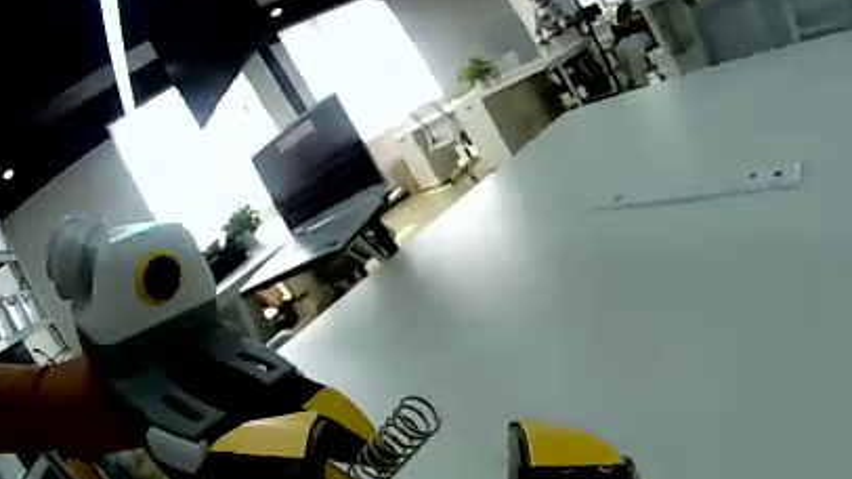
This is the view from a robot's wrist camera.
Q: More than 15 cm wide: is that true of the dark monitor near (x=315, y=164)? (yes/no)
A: yes
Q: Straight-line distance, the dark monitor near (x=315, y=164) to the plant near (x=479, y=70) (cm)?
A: approximately 384 cm
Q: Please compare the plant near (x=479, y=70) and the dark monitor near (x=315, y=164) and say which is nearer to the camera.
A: the dark monitor
